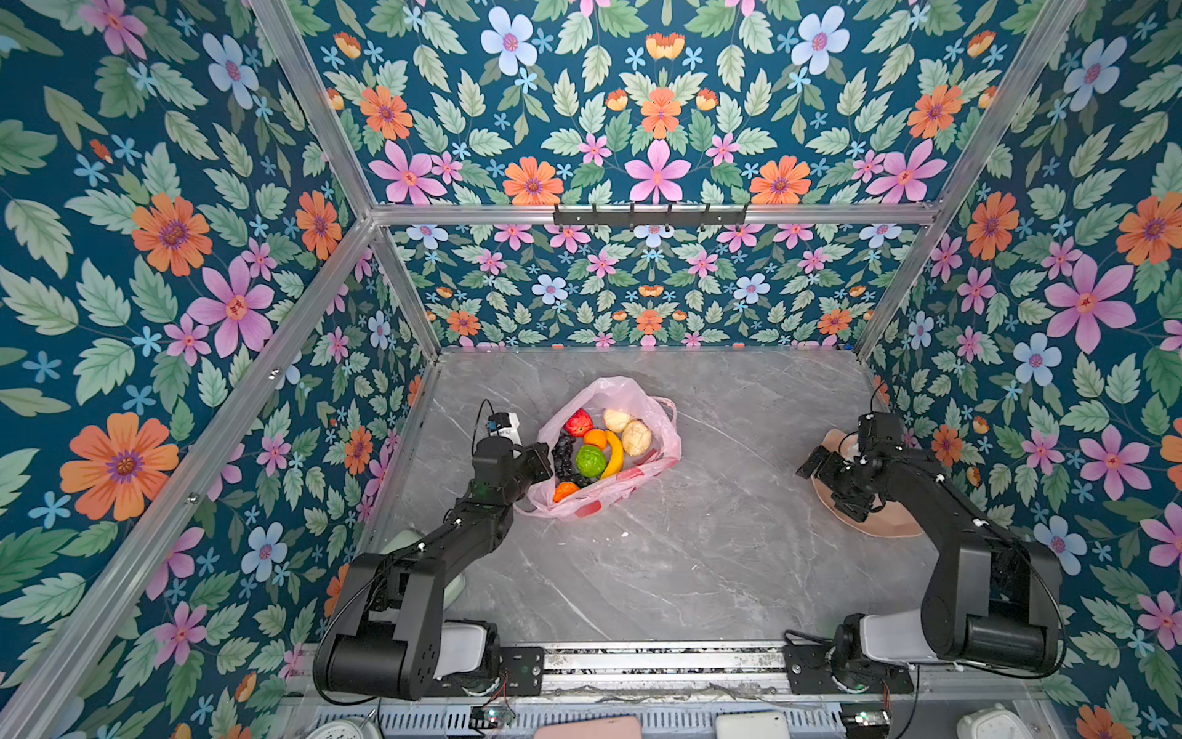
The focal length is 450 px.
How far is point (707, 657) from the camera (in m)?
0.772
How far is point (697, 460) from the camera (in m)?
1.015
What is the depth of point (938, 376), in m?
0.985
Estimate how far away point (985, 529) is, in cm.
47.6
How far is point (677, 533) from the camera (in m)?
0.912
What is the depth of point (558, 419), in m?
0.929
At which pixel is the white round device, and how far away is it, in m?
(997, 722), 0.680 m
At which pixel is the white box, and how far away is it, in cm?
(769, 722), 68.9 cm
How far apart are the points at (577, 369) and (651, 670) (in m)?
0.700
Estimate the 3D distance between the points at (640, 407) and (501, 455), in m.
0.342
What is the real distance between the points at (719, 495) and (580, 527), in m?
0.302
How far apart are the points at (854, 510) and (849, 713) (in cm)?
32.0
